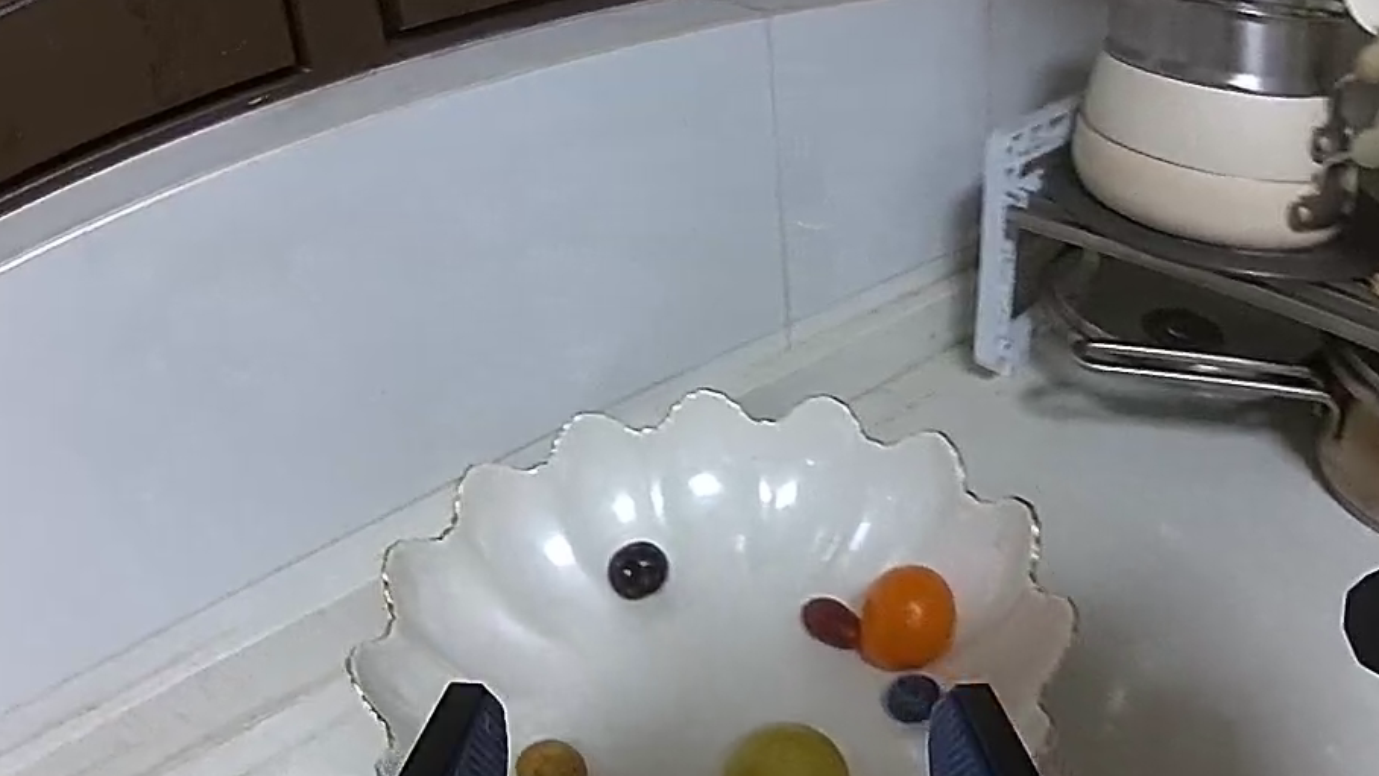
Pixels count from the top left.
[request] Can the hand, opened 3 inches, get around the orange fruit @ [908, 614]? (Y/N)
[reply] Y
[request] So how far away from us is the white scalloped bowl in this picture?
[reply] around 18.5 inches
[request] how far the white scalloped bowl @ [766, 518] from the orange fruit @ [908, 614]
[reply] around 4.3 inches
